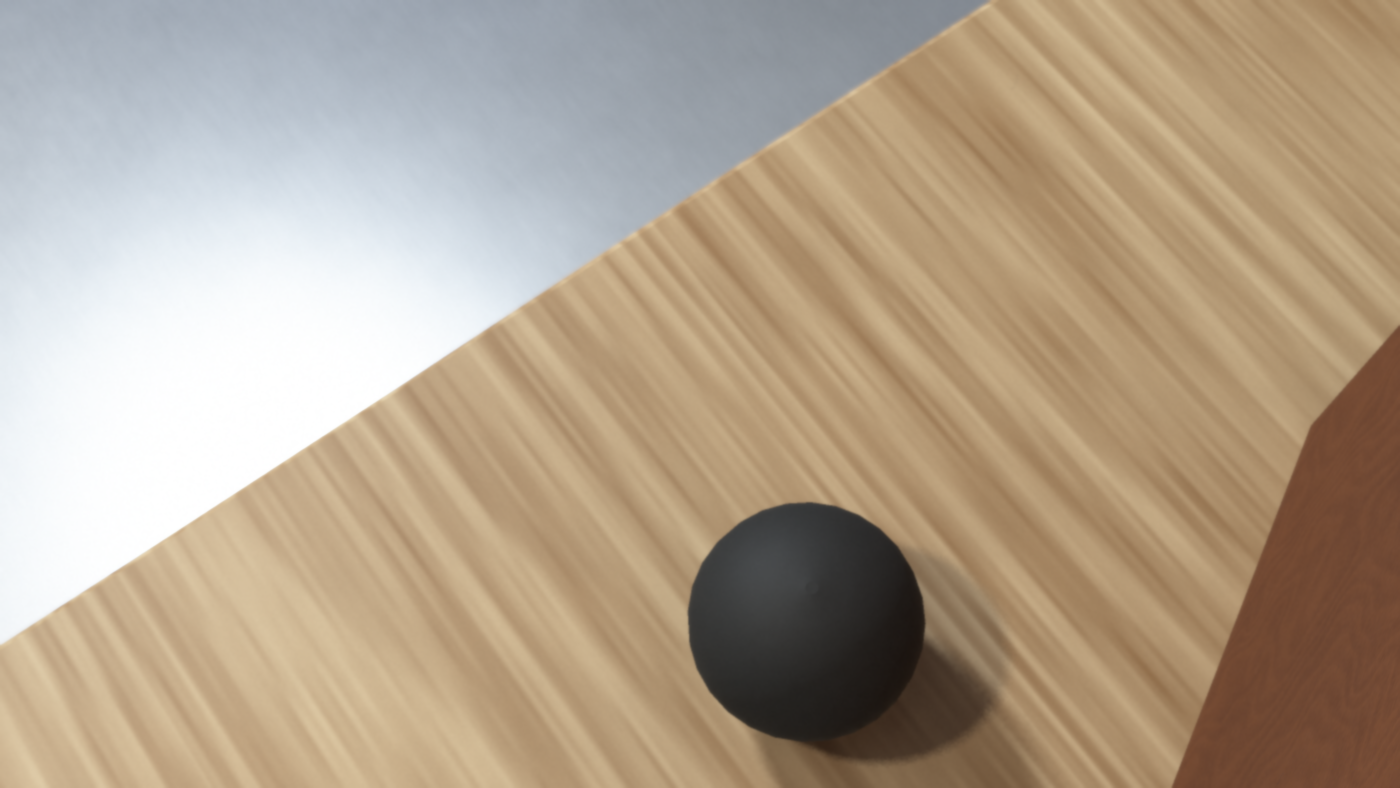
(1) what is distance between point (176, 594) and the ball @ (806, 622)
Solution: My estimate is 12.9 cm.
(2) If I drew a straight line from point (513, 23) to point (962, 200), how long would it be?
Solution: ~91.7 cm
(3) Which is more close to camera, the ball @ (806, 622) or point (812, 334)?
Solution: The ball @ (806, 622), it seems.
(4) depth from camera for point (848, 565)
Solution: Looks like 29.0 cm.
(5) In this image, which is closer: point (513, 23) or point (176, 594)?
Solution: Looks like point (176, 594).
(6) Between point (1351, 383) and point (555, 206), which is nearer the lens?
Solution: Looks like point (1351, 383).
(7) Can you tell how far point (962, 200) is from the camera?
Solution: It's 36.4 cm away.
